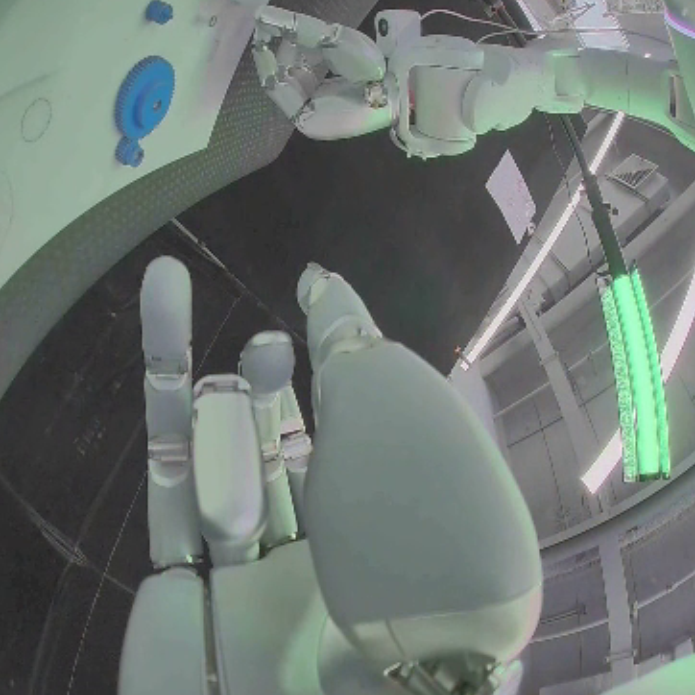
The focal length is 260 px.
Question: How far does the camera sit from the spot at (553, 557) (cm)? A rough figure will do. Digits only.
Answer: 142

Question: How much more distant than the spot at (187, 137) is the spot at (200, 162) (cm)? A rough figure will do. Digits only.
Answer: 7

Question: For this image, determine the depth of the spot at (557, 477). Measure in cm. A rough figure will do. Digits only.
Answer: 184

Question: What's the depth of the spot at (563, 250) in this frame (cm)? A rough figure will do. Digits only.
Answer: 272

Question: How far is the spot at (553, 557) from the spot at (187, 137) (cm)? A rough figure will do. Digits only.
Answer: 272

